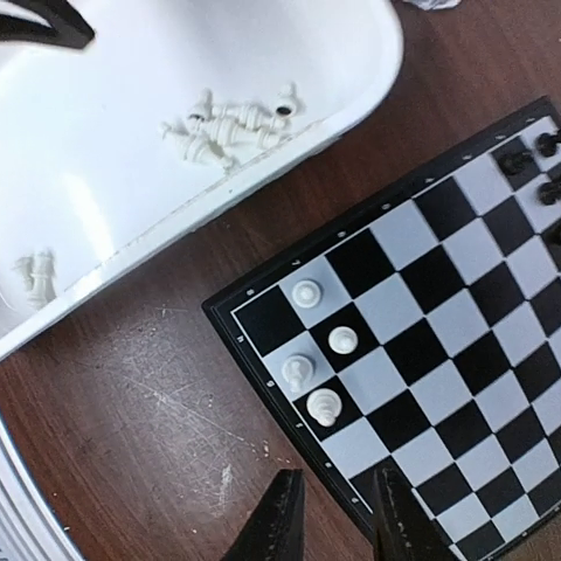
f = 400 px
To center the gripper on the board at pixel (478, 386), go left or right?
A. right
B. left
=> A
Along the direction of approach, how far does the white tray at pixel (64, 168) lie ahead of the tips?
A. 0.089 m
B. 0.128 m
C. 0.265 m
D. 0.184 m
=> D
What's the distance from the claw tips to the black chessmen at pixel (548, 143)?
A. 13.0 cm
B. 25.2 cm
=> B
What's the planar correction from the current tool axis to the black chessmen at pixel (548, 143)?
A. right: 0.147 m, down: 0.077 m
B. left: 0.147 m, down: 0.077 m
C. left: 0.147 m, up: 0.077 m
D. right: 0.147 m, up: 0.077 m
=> D
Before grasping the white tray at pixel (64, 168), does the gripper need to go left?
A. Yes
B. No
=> A
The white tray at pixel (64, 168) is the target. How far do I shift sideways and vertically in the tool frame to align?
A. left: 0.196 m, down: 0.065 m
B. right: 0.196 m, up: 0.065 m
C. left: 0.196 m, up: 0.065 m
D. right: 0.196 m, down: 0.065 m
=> C
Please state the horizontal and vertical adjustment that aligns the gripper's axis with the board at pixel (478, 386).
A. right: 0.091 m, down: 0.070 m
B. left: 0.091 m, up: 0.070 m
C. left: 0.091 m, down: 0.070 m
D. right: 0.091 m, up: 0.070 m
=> A
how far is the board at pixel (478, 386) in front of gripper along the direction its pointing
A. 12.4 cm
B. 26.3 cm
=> A
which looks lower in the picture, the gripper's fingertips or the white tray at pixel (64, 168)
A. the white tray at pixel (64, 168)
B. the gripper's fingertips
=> B
